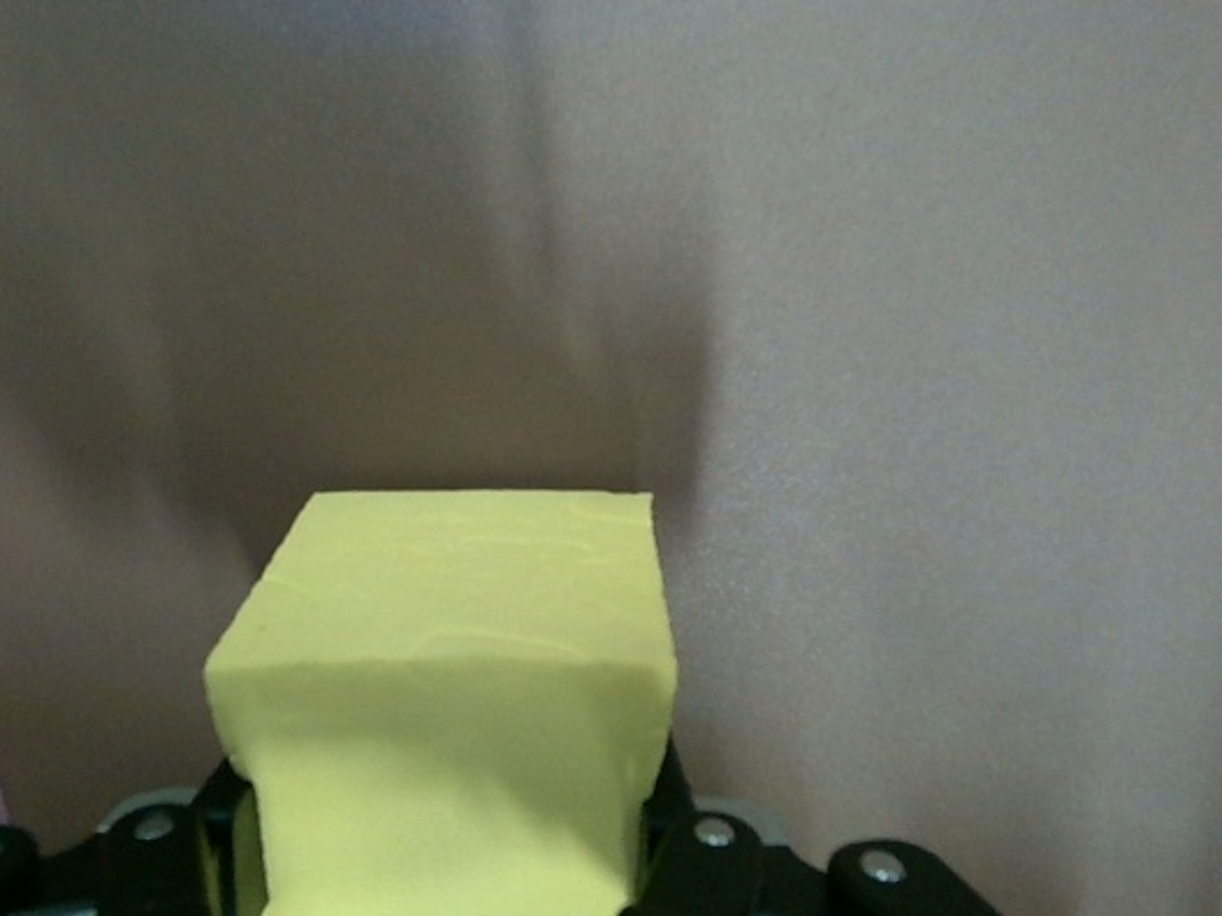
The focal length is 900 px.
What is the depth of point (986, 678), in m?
0.185
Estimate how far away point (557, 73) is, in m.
0.155
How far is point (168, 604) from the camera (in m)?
0.189
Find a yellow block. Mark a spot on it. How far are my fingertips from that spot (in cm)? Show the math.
Where the fingertips would meet: at (463, 776), depth ≈ 16.4 cm
Yellow block: at (444, 675), depth ≈ 11.6 cm
Ahead = object depth - fingertip depth = 11.6 - 16.4 = -4.8 cm
Right of the fingertips ≈ 0.1 cm
Down from the fingertips ≈ -3.1 cm
Straight-line distance = √(ahead² + right² + down²) = √((-4.8)² + 0.1² + (-3.1)²) = 5.7 cm
